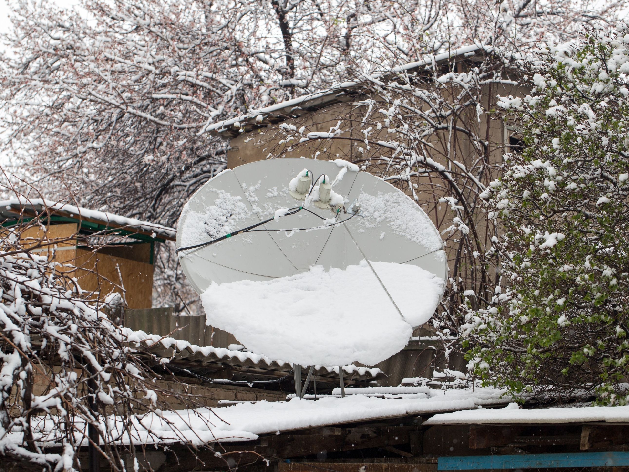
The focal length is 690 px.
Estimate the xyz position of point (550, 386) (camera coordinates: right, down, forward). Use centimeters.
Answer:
(213, 137, 623)

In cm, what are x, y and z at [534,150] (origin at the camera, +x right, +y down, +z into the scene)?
(198, -77, 620)

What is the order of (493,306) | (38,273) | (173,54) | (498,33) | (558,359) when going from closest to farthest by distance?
(38,273) → (558,359) → (493,306) → (498,33) → (173,54)

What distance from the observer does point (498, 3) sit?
9.70 meters

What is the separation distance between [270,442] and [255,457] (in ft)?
0.50

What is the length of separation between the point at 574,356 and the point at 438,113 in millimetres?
4739

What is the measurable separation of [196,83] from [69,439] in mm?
11708

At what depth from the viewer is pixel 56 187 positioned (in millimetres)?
15375

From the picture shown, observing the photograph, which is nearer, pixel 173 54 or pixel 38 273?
pixel 38 273

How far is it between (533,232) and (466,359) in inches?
55.4

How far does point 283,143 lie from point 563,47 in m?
4.54

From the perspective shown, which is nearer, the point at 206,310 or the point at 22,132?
the point at 206,310

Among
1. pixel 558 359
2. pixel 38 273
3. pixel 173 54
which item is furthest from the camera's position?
pixel 173 54

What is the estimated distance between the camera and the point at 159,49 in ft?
46.9

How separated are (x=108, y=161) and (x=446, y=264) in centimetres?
1062

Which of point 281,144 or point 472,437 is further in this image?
point 281,144

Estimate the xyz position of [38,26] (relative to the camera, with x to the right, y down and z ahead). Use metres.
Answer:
(-5.82, -4.41, 14.50)

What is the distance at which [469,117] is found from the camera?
30.8 ft

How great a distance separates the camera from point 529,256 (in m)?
5.55

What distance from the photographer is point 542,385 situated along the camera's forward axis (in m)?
6.12

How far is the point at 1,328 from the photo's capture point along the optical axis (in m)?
3.04

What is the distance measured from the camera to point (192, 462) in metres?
4.25

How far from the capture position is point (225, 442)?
153 inches
